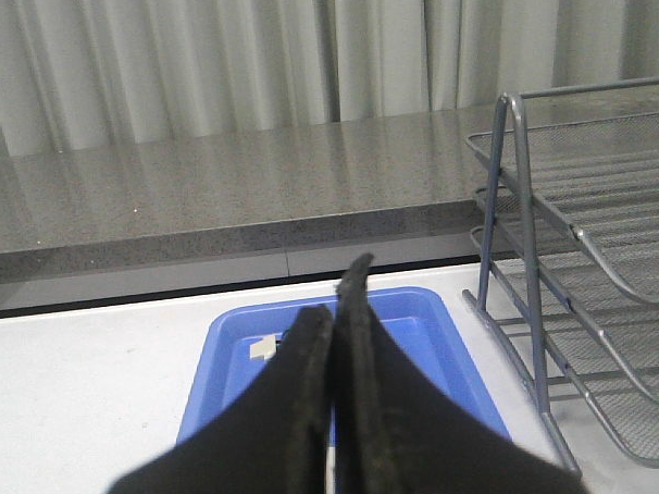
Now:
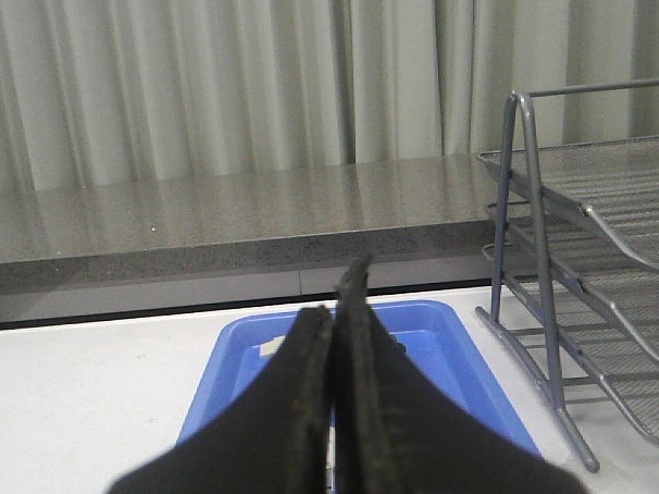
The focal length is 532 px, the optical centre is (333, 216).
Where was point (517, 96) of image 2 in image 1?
[508, 98]
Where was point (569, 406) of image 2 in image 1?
[553, 404]
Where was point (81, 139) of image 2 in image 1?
[53, 102]
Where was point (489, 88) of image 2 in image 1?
[478, 41]
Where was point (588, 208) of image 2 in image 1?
[580, 231]
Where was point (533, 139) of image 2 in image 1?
[525, 147]
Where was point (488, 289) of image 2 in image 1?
[474, 269]
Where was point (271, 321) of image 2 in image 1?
[261, 312]
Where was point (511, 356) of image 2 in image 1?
[496, 346]
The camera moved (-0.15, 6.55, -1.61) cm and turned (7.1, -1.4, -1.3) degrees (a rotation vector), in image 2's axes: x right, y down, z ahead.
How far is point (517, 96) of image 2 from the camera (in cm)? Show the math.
Same point in image 1: (508, 98)
Lens distortion: small
Corrected for the turn = (508, 98) rotated by (-7.1, 1.4, 1.3) degrees = (521, 169)
Parallax in y = 169 − 96 = 73 px
Pixels from centre = 169 − 216 = -47 px
Depth = (focal length × move down − pixels from centre × move ahead) / parallax = (532 × 6.55 − (-47) × (-1.61)) / 73 = (3484.6 − 75.67) / 73 = 3408.93 / 73 = 46.7 cm
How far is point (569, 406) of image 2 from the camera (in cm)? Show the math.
Same point in image 1: (553, 404)
Lens distortion: small
Corrected for the turn = (553, 404) rotated by (-7.1, 1.4, 1.3) degrees = (576, 490)
Parallax in y = 490 − 406 = 84 px
Pixels from centre = 490 − 216 = 274 px
Depth = (focal length × move down − pixels from centre × move ahead) / parallax = (532 × 6.55 − 274 × (-1.61)) / 84 = (3484.6 − (-441.14)) / 84 = 3925.74 / 84 = 46.7 cm
